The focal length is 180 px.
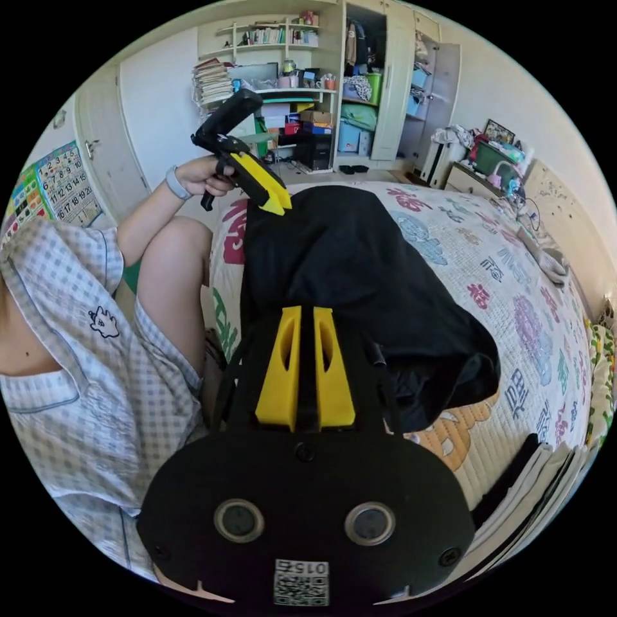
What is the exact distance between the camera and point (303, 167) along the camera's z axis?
6.604ft

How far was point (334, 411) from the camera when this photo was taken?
60 mm

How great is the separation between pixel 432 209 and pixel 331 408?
644 millimetres

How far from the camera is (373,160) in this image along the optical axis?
6.700ft

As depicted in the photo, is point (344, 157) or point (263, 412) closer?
point (263, 412)

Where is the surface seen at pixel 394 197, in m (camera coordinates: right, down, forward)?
(0.251, -0.332, 0.425)

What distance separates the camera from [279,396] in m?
0.064

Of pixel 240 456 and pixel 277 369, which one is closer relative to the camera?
pixel 240 456

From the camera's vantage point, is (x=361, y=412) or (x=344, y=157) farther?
(x=344, y=157)

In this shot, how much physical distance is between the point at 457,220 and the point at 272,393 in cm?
69.1

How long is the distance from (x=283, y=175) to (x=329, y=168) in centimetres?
63.4

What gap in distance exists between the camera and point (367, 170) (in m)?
2.056

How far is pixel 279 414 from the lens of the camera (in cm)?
5.9

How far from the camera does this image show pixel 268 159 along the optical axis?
2130 mm

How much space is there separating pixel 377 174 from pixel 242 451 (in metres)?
3.061

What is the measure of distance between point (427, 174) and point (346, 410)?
2.807 metres

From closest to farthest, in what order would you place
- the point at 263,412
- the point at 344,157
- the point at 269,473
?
the point at 269,473
the point at 263,412
the point at 344,157

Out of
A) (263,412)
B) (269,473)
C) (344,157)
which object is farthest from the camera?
(344,157)

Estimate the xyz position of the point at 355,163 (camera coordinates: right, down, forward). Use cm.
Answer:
(68.5, -215.9, 204.6)

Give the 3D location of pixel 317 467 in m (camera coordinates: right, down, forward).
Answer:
(0.003, 0.044, 0.040)

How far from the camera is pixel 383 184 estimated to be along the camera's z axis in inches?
17.93

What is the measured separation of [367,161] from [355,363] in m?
3.130

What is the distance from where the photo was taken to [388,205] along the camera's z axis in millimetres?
393
